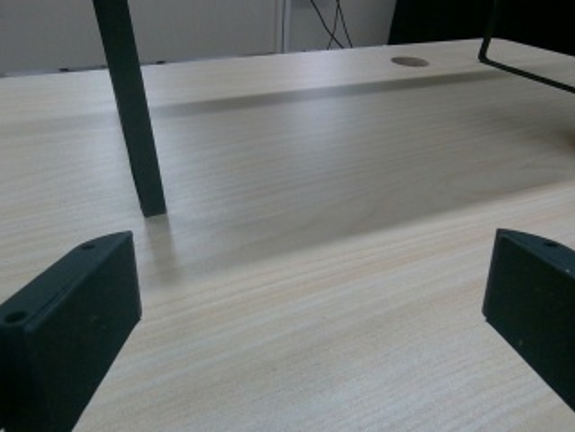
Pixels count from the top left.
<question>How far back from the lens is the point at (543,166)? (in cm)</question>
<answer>25.0 centimeters</answer>
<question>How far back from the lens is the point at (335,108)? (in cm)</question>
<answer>31.6 centimeters</answer>
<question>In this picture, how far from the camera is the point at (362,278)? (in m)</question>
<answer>0.158 meters</answer>
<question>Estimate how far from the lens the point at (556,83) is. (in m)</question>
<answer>0.401 meters</answer>
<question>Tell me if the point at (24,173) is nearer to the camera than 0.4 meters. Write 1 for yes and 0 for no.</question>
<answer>1</answer>
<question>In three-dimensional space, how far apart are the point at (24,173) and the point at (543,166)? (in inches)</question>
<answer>12.2 inches</answer>
